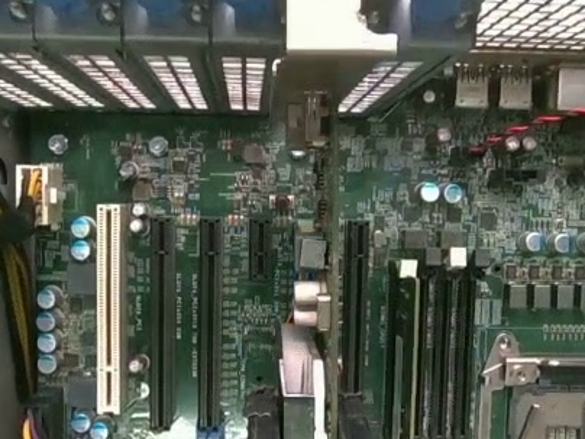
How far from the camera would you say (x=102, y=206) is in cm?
22.3

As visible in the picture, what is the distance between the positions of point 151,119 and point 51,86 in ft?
0.193

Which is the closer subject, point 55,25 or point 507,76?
point 55,25

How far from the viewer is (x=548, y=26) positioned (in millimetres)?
182

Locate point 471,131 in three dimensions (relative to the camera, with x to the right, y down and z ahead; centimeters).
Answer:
(7.6, -3.7, 24.6)

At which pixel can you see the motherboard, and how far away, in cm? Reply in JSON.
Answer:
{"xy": [239, 173], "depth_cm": 24.1}

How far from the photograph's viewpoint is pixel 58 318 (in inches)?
9.14

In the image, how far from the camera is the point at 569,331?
9.94 inches

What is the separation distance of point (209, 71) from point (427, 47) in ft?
0.201

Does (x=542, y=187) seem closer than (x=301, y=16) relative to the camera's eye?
No

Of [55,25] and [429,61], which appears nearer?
[55,25]

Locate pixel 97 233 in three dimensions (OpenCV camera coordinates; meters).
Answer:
(-0.077, 0.006, 0.222)

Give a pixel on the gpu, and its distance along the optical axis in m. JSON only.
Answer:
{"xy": [304, 404], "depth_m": 0.136}

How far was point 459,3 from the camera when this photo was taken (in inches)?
5.01

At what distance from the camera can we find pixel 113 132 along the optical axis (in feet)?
0.774

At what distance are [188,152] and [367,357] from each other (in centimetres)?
11.5

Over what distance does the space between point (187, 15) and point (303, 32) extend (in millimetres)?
28

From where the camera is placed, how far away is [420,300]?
0.241m

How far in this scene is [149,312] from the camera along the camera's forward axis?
9.36 inches
